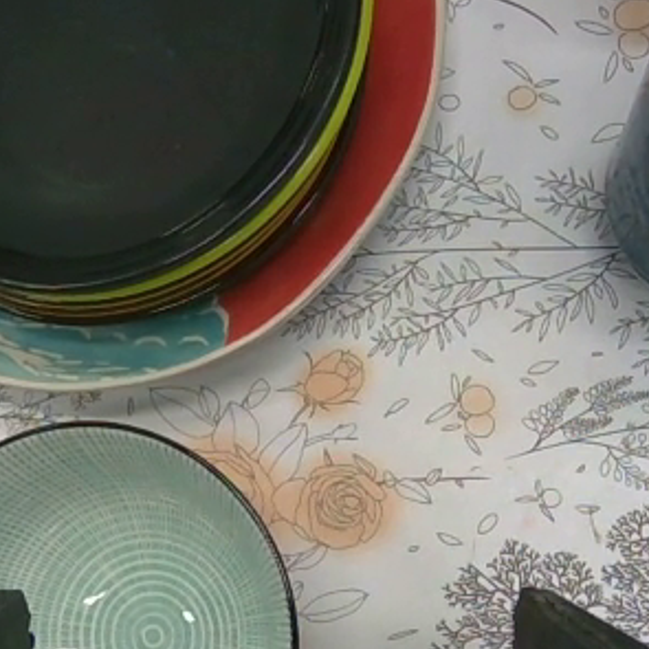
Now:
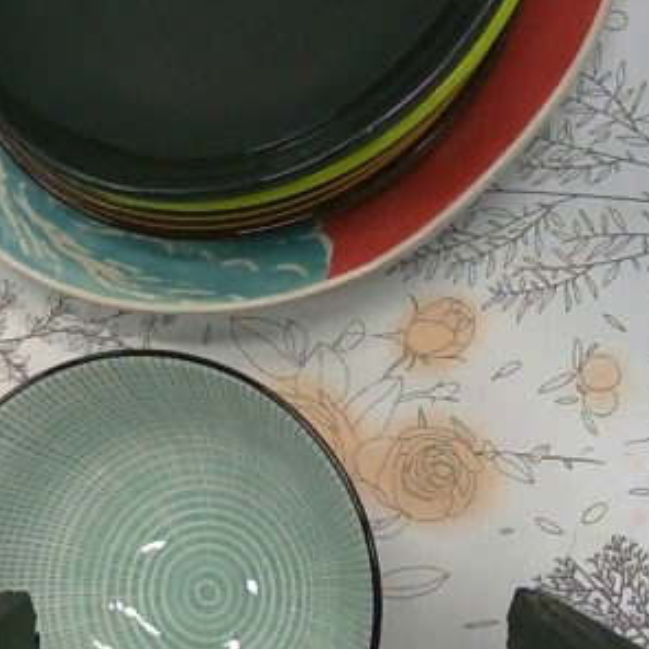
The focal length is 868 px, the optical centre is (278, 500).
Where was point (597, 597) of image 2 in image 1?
[500, 597]
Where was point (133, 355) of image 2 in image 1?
[58, 428]
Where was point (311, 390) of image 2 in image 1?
[227, 444]
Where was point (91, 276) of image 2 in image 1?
[19, 365]
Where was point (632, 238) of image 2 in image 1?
[488, 282]
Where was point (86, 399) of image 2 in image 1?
[23, 472]
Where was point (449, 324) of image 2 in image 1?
[342, 373]
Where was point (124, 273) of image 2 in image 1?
[48, 360]
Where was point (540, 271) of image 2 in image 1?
[413, 318]
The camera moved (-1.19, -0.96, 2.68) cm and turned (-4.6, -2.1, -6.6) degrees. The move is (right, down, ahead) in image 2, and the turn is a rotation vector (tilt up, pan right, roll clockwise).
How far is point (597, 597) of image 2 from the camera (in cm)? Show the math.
In image 1: (500, 597)
Lens distortion: small
Corrected for the turn = (500, 597) rotated by (4.6, 2.1, 6.6) degrees = (524, 554)
Disparity in x = 524 − 597 = -73 px
Pixels from centre = 524 − 278 = 246 px
Depth = (focal length × move right − pixels from centre × move ahead) ÷ disparity = (868 × (-1.19) − 246 × 2.68) ÷ (-73) = (-1032.92 − 659.28) ÷ (-73) = -1692.2 ÷ (-73) = 23.2 cm
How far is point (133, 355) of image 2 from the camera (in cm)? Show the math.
In image 1: (58, 428)
Lens distortion: small
Corrected for the turn = (58, 428) rotated by (4.6, 2.1, 6.6) degrees = (103, 335)
Disparity in x = 103 − 133 = -30 px
Pixels from centre = 103 − 278 = -175 px
Depth = (focal length × move right − pixels from centre × move ahead) ÷ disparity = (868 × (-1.19) − (-175) × 2.68) ÷ (-30) = (-1032.92 − (-469)) ÷ (-30) = -563.92 ÷ (-30) = 18.8 cm
